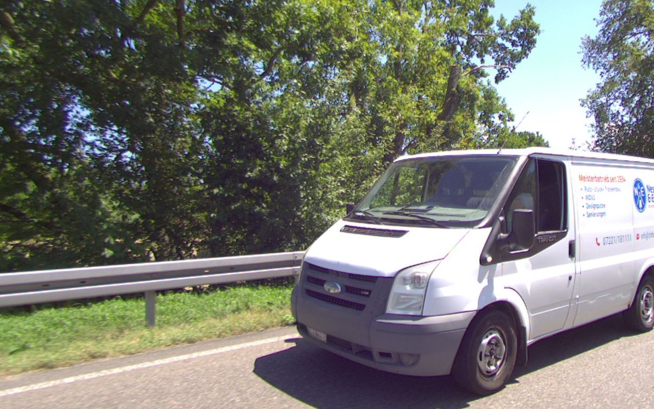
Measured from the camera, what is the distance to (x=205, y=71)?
29.3ft

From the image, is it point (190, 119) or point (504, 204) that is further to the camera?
point (190, 119)

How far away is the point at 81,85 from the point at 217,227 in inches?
134

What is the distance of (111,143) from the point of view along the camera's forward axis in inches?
430

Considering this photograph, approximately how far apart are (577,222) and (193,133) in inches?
296

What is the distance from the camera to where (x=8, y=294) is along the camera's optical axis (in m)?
5.28

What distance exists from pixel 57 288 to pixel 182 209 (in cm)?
516

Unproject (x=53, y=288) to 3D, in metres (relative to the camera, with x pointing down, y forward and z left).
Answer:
(0.81, 5.48, 2.72)

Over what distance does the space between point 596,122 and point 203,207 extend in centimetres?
2830

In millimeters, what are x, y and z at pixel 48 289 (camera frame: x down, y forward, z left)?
(814, 5460, 2756)

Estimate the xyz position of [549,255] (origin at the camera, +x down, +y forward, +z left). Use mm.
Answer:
(427, 4295, -1928)

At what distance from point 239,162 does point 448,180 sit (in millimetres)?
4796

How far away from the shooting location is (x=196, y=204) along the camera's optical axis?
34.5 feet

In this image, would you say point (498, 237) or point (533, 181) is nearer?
point (498, 237)

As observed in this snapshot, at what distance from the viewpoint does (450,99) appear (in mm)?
20021

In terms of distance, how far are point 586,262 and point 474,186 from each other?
5.60 feet

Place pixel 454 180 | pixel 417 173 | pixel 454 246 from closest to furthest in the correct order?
pixel 454 246, pixel 417 173, pixel 454 180

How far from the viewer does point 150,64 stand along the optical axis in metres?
8.65

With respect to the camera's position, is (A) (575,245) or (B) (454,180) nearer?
(A) (575,245)

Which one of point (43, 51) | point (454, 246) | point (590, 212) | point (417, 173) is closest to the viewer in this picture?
point (454, 246)

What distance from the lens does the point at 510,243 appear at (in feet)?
13.0

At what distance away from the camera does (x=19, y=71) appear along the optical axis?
9362 millimetres

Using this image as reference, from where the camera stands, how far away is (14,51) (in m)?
9.80
